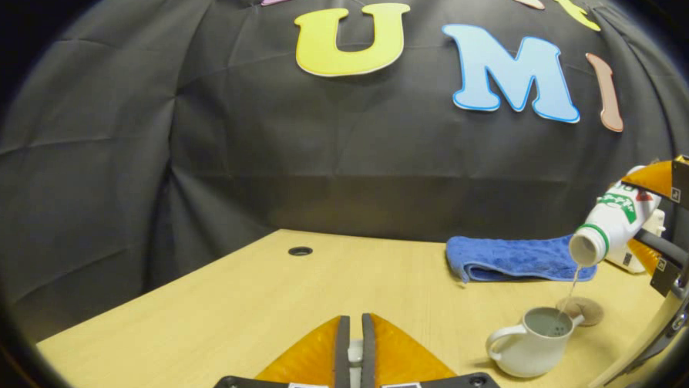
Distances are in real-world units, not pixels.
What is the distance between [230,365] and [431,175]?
0.592m

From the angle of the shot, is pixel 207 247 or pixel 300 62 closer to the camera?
pixel 300 62

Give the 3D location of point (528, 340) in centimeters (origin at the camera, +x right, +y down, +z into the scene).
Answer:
(17.1, 15.1, 13.7)

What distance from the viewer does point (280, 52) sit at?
613 mm

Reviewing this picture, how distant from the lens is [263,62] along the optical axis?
0.620m

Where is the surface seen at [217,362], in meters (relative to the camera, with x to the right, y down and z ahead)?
(-0.140, 0.202, 0.176)

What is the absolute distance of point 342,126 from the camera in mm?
630

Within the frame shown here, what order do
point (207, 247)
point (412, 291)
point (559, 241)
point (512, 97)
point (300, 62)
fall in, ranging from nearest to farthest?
1. point (412, 291)
2. point (559, 241)
3. point (512, 97)
4. point (300, 62)
5. point (207, 247)

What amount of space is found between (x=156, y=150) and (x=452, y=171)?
2.924 feet

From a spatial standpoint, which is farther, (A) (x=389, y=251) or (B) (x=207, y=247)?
(B) (x=207, y=247)

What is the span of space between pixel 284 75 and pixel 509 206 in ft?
2.422

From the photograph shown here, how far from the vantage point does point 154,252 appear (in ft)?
2.049

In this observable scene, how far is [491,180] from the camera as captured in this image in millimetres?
540

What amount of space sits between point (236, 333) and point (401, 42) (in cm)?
79.6

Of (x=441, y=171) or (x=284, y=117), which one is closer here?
(x=441, y=171)

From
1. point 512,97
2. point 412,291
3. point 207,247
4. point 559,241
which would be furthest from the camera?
point 207,247

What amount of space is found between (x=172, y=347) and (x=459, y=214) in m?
0.663

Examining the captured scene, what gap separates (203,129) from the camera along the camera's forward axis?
67.0cm

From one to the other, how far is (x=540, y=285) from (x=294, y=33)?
97.7 cm

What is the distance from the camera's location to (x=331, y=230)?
2.297ft

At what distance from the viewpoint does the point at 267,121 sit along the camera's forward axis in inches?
25.58

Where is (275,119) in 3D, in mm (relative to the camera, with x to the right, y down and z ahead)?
(-196, -243, 646)

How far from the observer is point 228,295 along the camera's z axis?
329mm
